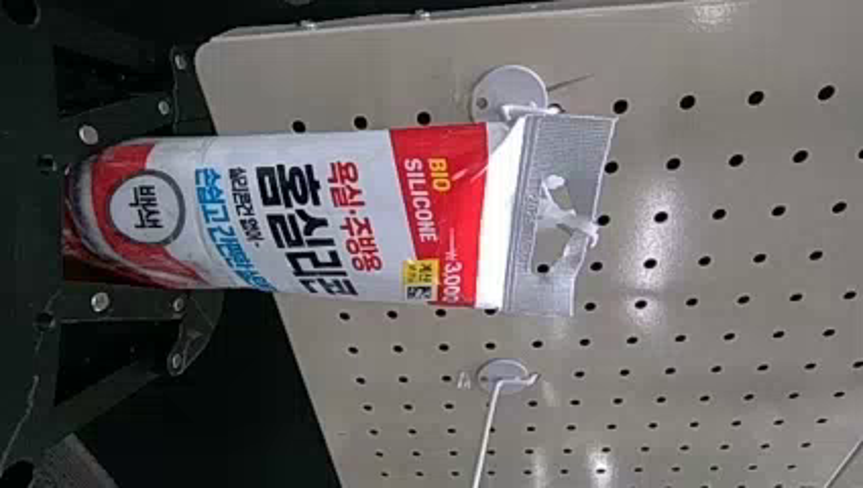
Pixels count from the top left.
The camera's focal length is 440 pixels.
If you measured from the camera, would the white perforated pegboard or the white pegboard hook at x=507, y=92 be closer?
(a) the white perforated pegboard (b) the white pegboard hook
(b) the white pegboard hook
